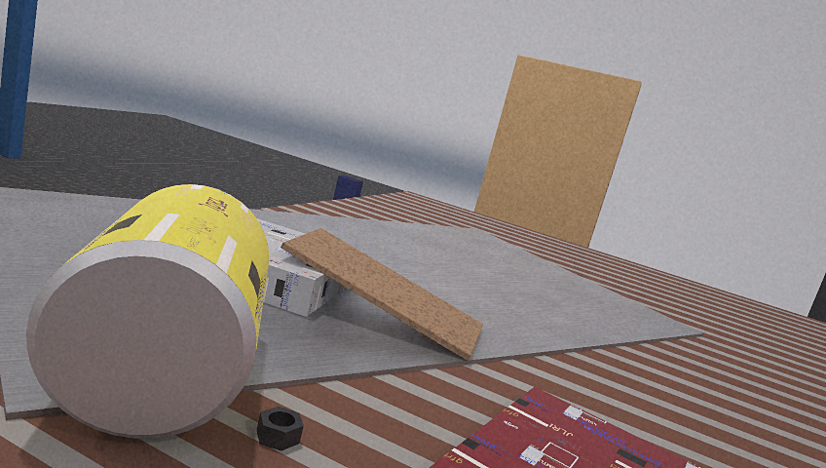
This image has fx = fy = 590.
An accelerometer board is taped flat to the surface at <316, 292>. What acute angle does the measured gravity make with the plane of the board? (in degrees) 1
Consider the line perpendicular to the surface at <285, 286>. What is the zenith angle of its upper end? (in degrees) 90
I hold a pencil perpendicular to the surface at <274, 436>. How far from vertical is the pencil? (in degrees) 90
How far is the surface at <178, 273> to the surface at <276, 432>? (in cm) 7.6
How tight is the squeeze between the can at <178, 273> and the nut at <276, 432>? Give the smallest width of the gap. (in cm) 1.7
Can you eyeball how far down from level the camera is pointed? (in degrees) 12
